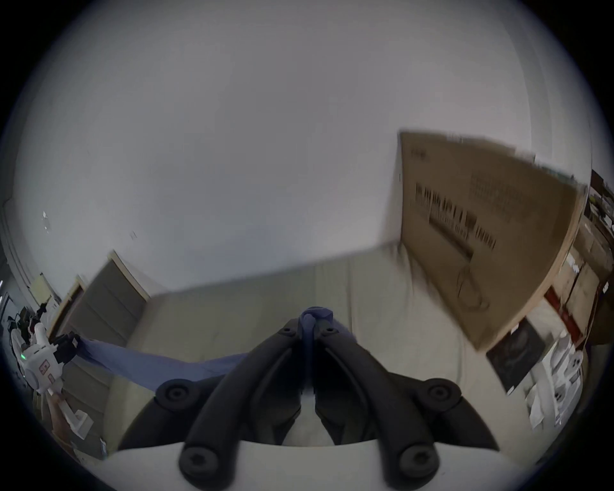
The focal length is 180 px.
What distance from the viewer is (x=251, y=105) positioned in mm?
440

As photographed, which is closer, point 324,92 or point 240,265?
point 324,92

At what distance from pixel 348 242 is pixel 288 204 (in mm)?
311

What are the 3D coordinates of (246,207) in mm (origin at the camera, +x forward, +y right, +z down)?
(638, -223, -140)

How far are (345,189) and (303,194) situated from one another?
0.16 meters

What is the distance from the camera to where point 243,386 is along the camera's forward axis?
0.05 metres

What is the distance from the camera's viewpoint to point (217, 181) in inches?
22.30

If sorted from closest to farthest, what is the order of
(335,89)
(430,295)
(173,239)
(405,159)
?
(335,89) → (430,295) → (405,159) → (173,239)

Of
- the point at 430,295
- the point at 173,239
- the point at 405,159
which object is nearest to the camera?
the point at 430,295

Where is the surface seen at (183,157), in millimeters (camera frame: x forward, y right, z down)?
(495, -434, -312)

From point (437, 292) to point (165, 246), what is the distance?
1.13 metres

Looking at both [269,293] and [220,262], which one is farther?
[220,262]

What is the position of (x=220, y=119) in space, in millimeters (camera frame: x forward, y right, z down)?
(449, -279, -406)

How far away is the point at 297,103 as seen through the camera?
0.45 meters

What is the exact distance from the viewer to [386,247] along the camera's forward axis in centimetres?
74.5

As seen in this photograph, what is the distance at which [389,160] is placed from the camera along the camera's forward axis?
0.58 meters

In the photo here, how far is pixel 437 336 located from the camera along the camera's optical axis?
38.5 centimetres

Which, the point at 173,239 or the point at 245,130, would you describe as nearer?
the point at 245,130

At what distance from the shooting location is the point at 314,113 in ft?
1.57

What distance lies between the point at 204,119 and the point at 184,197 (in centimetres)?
29.6

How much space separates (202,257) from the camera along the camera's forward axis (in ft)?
2.41

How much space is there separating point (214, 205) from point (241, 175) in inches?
6.19

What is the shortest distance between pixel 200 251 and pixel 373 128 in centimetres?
84.9
